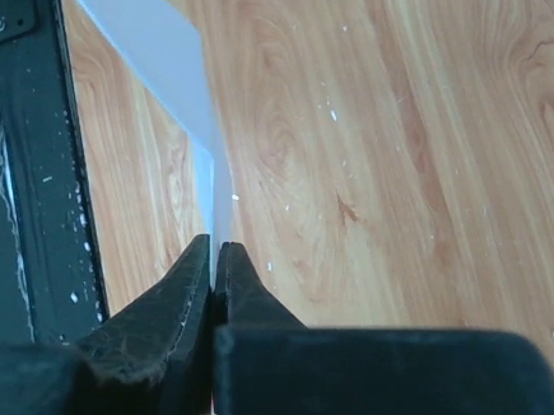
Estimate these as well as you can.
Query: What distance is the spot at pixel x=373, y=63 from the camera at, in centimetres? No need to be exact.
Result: 42
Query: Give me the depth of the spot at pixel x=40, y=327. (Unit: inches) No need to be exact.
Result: 18
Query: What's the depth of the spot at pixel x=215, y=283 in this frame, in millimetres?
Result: 112
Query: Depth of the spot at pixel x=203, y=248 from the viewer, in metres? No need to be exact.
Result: 0.14
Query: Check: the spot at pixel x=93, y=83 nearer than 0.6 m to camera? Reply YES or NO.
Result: YES.
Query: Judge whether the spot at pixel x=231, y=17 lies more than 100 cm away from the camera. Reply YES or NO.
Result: NO.
